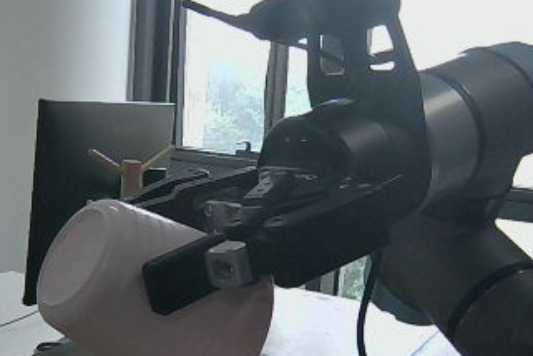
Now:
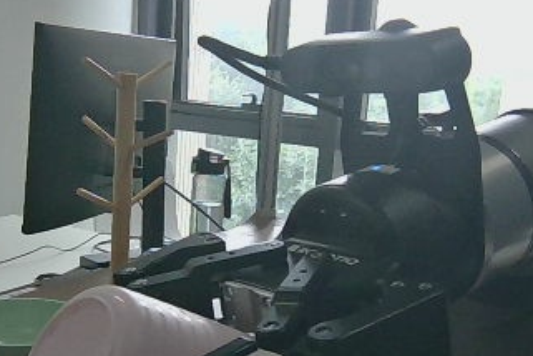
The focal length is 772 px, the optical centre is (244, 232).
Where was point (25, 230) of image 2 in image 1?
[27, 301]
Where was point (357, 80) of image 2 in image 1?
moved
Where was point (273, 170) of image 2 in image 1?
hidden
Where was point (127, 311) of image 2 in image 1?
moved
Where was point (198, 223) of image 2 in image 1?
hidden
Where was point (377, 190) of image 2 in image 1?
moved
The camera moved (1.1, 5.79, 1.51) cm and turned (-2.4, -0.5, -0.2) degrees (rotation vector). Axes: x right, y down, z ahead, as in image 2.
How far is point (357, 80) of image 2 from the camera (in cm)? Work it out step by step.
Match in image 1: it moved, so can't triangulate
Depth ≈ 30.8 cm
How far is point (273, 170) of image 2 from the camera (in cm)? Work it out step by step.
Match in image 1: hidden, so can't triangulate
Depth ≈ 156.6 cm
